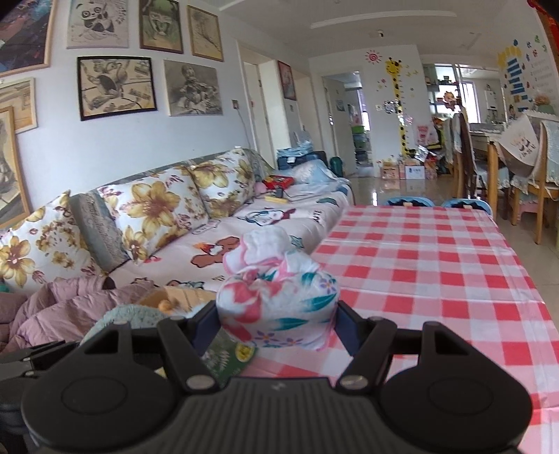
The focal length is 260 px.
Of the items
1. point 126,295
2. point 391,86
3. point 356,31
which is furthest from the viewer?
point 391,86

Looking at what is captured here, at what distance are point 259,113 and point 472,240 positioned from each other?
2810 mm

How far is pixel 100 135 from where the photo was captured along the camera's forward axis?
101.1 centimetres

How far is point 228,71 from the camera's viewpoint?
1844 millimetres

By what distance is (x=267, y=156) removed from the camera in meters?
2.934

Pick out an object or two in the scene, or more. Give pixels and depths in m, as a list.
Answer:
- sofa (211, 222): 1.327 m
- mauve jacket (63, 307): 0.440 m
- red checked table (437, 272): 0.477 m

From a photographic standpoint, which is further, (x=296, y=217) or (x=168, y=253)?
(x=296, y=217)

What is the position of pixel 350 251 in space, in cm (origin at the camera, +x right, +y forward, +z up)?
(18.4, 65.0, -1.6)

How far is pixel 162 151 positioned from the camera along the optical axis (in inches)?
54.72

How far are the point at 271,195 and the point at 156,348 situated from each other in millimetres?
1679

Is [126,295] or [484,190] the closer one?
[126,295]

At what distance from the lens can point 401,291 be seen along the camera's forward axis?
1.465 ft

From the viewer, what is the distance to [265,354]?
368 millimetres

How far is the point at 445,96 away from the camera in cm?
338.3

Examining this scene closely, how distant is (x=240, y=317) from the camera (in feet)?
0.366

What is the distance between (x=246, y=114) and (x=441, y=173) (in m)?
3.122

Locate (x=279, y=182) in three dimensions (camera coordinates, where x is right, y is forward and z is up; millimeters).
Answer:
(7, 1862, 458)

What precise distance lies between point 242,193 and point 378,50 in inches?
140.50
